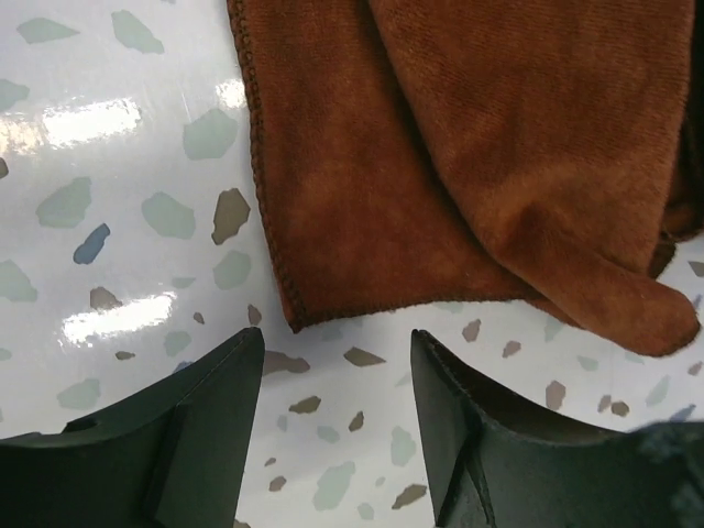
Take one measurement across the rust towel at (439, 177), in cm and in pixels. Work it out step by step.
Physical size ≈ 13.5 cm
Endpoints: (255, 177), (672, 177)
Size in pixels = 672 - 255 = 417 px
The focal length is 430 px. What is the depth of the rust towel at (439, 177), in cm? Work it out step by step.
Depth = focal length · physical size / size in pixels = 430 · 13.5 / 417 = 13.9 cm
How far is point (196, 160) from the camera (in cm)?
14.5
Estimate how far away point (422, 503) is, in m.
0.211
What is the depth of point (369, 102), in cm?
14.7
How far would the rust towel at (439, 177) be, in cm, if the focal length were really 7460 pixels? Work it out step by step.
Depth = focal length · physical size / size in pixels = 7460 · 13.5 / 417 = 241.5 cm
